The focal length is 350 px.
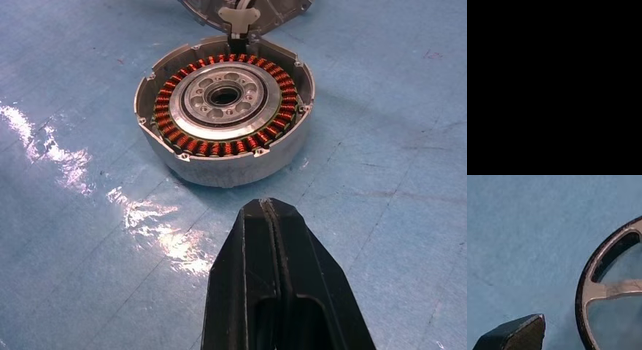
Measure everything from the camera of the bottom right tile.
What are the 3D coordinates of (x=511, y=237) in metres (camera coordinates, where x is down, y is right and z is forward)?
(-0.011, -0.019, 0.169)

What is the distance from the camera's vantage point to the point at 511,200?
0.18 m

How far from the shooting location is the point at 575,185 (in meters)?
0.17

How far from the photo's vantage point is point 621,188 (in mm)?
163

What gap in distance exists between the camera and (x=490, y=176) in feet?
0.62

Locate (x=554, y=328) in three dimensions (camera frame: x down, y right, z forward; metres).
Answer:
(0.027, 0.000, 0.145)

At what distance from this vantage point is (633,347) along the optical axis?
131 mm

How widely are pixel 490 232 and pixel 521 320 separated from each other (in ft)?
0.28

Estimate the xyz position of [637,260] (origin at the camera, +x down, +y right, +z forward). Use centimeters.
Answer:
(-0.1, 3.6, 14.7)

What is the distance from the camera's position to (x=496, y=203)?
0.18 meters

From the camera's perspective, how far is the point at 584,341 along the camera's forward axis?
0.359 ft

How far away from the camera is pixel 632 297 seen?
0.455 ft

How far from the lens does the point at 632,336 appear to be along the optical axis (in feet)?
0.43
